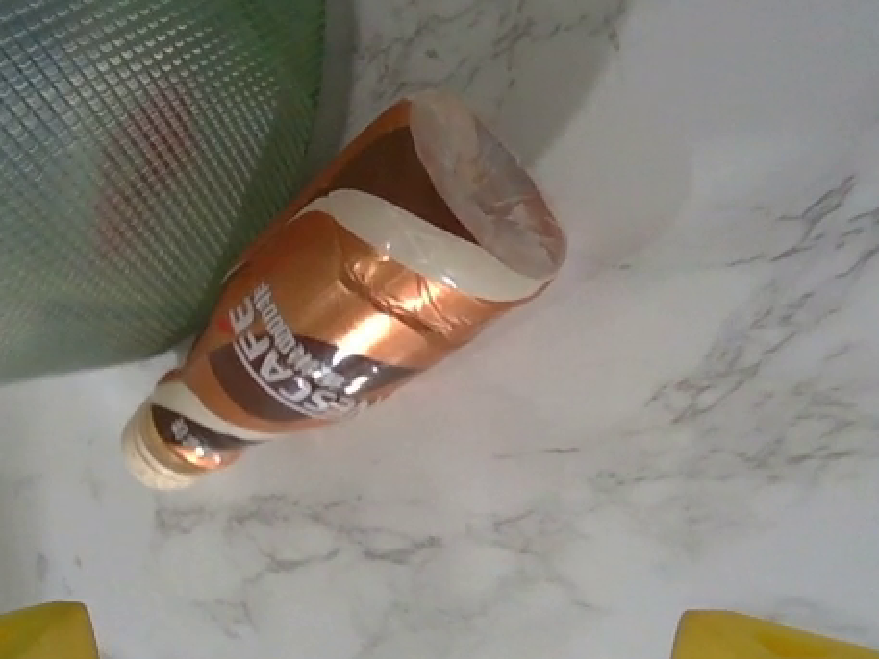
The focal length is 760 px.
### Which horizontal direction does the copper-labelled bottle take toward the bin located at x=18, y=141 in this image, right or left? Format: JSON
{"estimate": "left"}

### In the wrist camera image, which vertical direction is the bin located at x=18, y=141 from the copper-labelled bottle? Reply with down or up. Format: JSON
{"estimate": "up"}

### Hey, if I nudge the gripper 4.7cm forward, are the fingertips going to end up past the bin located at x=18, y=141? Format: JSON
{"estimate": false}

